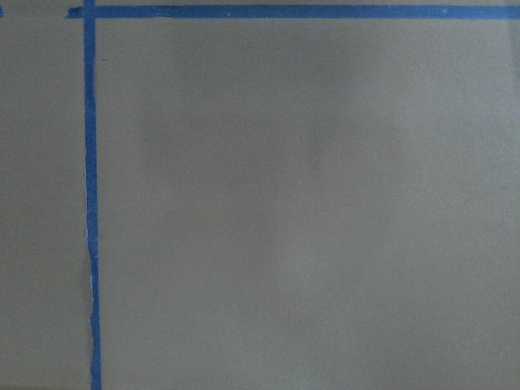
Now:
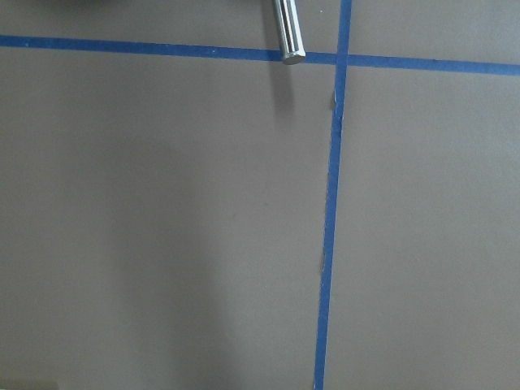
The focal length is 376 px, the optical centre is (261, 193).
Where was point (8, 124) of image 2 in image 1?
[205, 107]
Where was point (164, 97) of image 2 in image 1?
[383, 67]
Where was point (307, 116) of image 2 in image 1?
out of view
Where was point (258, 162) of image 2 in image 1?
[493, 138]
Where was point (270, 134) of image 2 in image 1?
[506, 105]
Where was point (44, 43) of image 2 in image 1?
[246, 12]
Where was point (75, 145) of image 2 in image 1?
[280, 128]
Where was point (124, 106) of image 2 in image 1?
[337, 81]
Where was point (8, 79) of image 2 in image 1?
[205, 55]
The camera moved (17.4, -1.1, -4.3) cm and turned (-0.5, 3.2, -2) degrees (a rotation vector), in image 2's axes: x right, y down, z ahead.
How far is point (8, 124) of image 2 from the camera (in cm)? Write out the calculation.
Match in image 1: (205, 107)
Lens distortion: small
With the camera's turn undone = (205, 107) rotated by (0.5, -3.2, 2) degrees = (186, 100)
Parallax in x = 186 - 8 = 178 px
Pixels from centre = 186 - 261 = -75 px
Depth = (focal length * move right - pixels from centre * move ahead) / parallax = (376 * 17.4 - (-75) * (-4.3)) / 178 = (6542.4 - 322.5) / 178 = 6219.9 / 178 = 34.9 cm
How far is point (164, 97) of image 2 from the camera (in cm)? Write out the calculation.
Match in image 1: (383, 67)
Lens distortion: small
With the camera's turn undone = (383, 67) rotated by (0.5, -3.2, 2) degrees = (365, 69)
Parallax in x = 365 - 164 = 201 px
Pixels from centre = 365 - 261 = 104 px
Depth = (focal length * move right - pixels from centre * move ahead) / parallax = (376 * 17.4 - 104 * (-4.3)) / 201 = (6542.4 - (-447.2)) / 201 = 6989.6 / 201 = 34.8 cm
